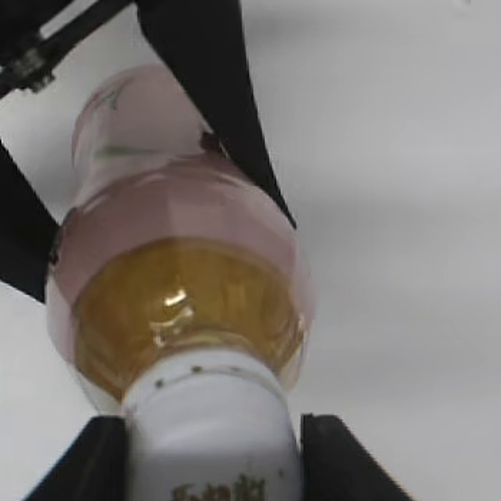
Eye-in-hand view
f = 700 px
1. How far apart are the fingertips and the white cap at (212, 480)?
Approximately 0.7in.
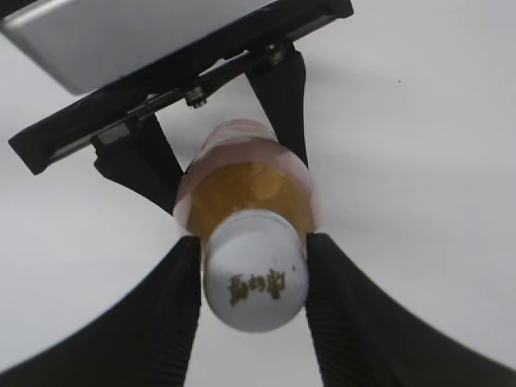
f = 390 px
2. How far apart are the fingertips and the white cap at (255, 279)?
Approximately 0.7in.
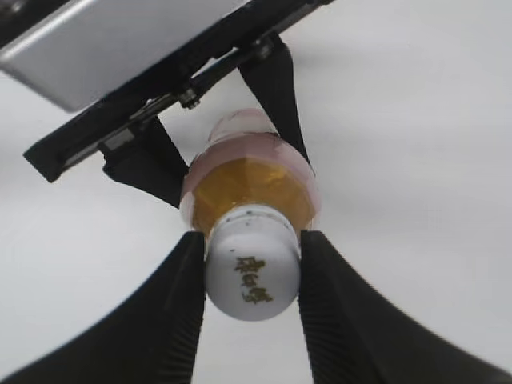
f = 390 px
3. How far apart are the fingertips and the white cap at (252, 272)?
Approximately 0.5in.
